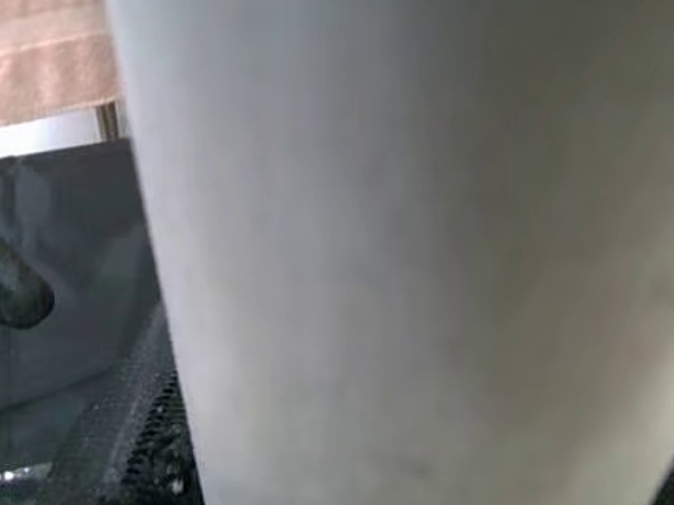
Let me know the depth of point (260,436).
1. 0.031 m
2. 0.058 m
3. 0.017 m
2.
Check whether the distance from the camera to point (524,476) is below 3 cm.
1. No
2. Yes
1.
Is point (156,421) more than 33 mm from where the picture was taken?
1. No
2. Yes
2.
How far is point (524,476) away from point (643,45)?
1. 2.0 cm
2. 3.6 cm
2.
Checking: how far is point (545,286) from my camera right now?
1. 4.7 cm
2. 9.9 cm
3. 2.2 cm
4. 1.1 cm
1.
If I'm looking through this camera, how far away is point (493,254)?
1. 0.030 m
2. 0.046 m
2.
